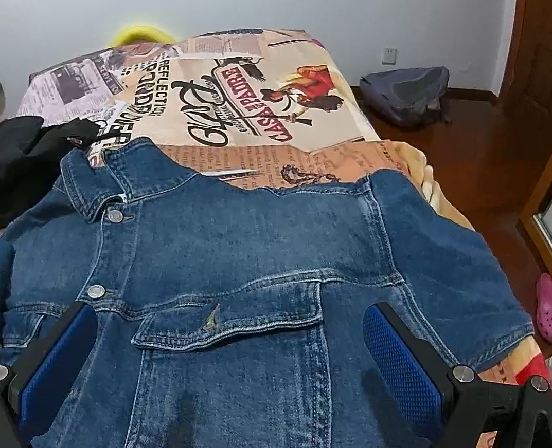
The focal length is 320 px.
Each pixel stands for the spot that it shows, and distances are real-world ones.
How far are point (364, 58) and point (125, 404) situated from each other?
5.736ft

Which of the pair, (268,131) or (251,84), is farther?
(251,84)

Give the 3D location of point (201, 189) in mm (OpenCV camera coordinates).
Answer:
(-83, -38, 346)

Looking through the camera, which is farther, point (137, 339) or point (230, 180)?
point (230, 180)

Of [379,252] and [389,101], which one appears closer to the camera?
[379,252]

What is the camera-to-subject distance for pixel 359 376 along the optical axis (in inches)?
6.24

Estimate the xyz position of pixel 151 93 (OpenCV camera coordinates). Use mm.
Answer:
(-248, -270, 573)

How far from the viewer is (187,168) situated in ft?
1.214

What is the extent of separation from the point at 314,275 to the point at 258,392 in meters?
0.094

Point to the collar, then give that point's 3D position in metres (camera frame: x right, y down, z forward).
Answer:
[114, 181], at (-0.188, -0.050, 0.336)

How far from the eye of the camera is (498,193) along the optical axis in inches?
45.06

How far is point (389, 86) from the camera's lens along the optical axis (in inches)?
51.27

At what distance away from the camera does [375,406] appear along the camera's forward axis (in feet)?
0.470

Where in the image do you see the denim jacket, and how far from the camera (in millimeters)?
[237,268], 256 millimeters

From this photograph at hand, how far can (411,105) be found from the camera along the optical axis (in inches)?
50.97

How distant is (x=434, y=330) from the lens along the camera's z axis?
7.29 inches

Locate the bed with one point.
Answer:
(237,84)

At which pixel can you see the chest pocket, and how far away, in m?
[232,397], 0.156 m

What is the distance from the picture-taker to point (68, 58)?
1172 mm

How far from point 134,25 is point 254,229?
55.50 inches

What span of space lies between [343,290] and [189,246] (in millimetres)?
155

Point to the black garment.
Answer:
(1, 171)
